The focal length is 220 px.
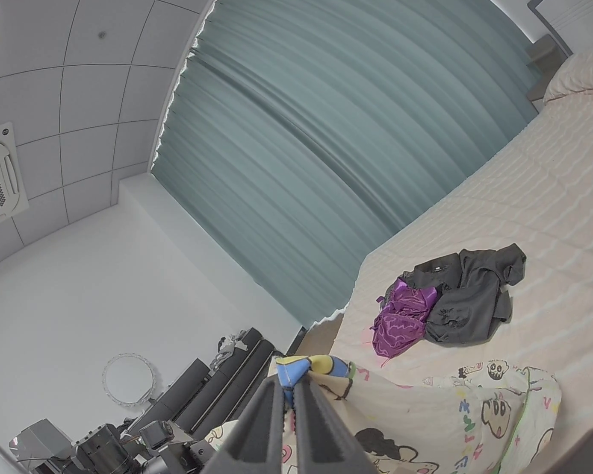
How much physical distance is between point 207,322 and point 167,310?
0.465m

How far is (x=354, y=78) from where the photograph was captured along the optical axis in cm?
136.8

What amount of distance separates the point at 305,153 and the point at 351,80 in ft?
2.107

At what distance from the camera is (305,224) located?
199.5 centimetres

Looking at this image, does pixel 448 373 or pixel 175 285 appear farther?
pixel 175 285

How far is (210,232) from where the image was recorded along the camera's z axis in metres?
2.541

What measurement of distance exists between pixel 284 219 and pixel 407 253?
1.250 m

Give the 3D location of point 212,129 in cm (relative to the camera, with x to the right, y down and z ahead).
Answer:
(-80.1, -106.3, 198.1)

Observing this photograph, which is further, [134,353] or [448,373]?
[134,353]

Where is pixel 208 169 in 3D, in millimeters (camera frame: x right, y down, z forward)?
(-902, -721, 2183)

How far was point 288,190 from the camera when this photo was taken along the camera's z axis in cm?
193.2

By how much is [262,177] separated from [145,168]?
1.768 m

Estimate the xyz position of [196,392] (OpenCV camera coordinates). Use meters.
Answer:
(-0.843, 1.300, 1.478)

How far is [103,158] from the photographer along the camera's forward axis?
1.802 meters

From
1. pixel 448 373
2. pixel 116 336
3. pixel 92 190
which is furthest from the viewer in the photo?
pixel 92 190

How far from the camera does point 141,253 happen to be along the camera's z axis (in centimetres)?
226.5

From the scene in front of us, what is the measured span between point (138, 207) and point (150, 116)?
1.043 m

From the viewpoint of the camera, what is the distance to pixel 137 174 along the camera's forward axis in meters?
2.430

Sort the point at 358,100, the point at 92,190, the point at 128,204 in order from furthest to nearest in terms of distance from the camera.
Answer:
the point at 128,204
the point at 92,190
the point at 358,100

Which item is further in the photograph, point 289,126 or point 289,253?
point 289,253

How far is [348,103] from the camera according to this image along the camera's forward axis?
145.8cm

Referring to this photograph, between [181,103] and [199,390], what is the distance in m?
2.794

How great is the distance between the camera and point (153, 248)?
7.822 feet
